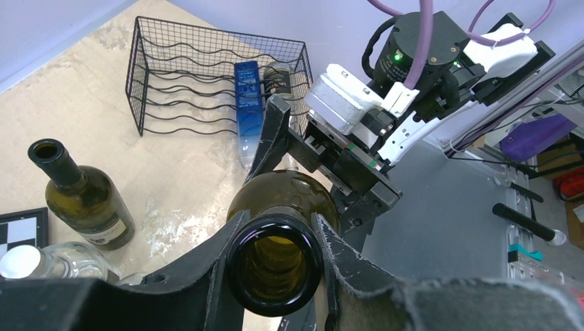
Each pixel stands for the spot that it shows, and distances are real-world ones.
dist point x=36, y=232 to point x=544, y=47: 0.831 meters
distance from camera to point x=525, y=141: 0.927 meters
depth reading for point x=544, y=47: 0.413 meters
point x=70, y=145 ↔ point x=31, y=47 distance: 0.252 meters
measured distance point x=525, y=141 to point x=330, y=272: 1.116 meters
